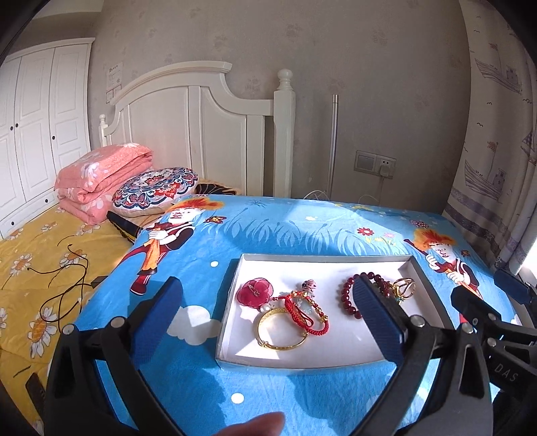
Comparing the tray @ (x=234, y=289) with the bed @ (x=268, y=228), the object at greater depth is the bed.
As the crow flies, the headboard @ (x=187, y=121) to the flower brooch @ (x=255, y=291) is 94.8 cm.
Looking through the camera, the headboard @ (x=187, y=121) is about 89.2 cm away.
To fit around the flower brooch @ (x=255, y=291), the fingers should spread 4.6 cm.
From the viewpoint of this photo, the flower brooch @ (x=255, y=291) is 25.2 cm away.
